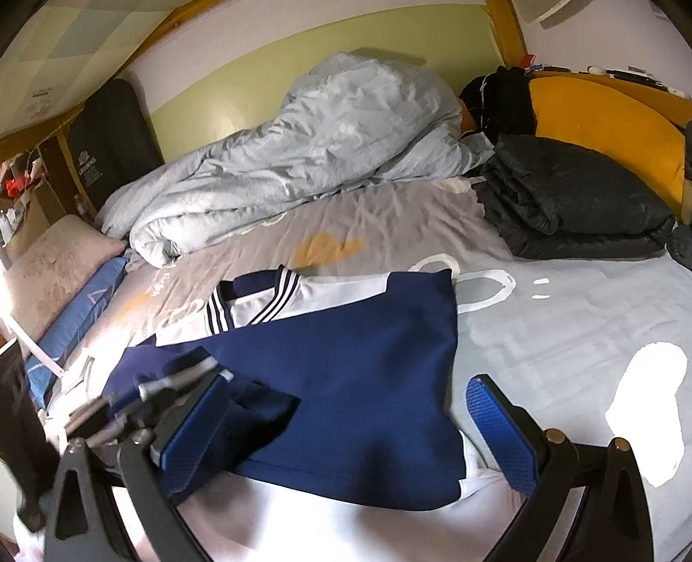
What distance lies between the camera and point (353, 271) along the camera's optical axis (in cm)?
42.2

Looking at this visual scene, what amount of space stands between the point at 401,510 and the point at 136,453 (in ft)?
0.582

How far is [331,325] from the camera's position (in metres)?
0.327

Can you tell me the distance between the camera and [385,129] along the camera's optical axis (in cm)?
56.9

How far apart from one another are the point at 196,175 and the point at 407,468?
92.2cm

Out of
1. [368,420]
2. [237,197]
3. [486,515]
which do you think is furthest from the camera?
[237,197]

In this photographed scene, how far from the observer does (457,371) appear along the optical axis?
0.760ft

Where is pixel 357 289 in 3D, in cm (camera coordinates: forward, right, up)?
(37.6, 1.6, -1.1)

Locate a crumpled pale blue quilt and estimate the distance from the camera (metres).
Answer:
(305, 145), 0.682 metres

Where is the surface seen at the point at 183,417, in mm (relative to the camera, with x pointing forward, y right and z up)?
(75, -55, -45)

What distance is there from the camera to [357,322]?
1.042 ft

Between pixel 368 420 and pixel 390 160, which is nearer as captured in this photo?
pixel 368 420

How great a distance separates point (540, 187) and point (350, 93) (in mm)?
505

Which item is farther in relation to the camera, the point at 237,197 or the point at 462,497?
the point at 237,197

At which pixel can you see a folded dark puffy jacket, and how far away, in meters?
(571, 205), 0.233 meters

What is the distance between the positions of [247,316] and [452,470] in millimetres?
358

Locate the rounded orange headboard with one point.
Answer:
[604,121]

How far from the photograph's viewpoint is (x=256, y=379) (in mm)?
298

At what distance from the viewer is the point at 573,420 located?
0.146m

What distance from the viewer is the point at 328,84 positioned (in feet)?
1.879

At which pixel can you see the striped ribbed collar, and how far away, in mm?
(254, 301), 447 mm

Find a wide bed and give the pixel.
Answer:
[557, 315]
